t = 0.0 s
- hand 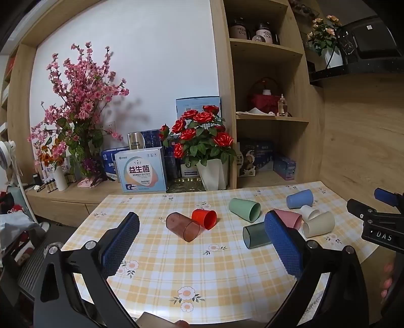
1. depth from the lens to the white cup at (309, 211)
About 42.1 cm
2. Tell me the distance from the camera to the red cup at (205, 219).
About 46.9 cm
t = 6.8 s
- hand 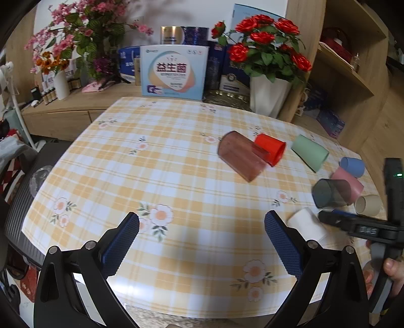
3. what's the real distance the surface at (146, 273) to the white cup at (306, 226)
About 25.2 cm
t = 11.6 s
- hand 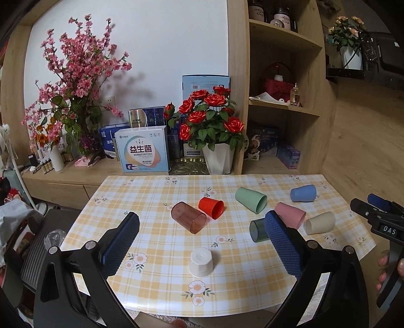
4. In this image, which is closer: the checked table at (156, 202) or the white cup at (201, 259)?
The white cup
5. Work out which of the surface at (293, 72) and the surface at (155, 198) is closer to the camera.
The surface at (155, 198)
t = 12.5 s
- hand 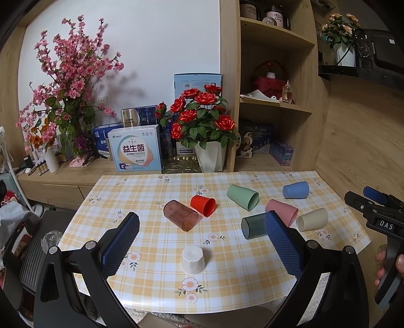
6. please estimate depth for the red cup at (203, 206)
About 47.8 cm
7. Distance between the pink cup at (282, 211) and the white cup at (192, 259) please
About 31.9 cm
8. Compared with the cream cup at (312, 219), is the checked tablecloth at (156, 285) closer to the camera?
Yes
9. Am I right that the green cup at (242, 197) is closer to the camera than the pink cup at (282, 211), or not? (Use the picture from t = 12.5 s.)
No
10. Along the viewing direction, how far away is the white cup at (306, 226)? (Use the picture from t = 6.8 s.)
About 19.3 cm
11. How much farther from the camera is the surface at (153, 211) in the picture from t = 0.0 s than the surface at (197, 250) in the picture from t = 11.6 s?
28.4 cm
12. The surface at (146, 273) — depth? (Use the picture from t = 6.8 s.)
About 17.0 cm
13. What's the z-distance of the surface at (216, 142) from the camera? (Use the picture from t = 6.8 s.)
About 38.2 cm
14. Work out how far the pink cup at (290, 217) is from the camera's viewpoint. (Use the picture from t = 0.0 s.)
About 39.9 cm
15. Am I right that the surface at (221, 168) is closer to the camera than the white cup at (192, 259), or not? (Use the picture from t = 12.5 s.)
No
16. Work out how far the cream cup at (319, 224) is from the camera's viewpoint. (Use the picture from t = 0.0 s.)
About 35.3 cm
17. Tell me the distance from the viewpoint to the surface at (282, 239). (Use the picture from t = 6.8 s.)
About 8.0 cm
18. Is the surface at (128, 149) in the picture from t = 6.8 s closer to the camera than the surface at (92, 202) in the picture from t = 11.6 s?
Yes
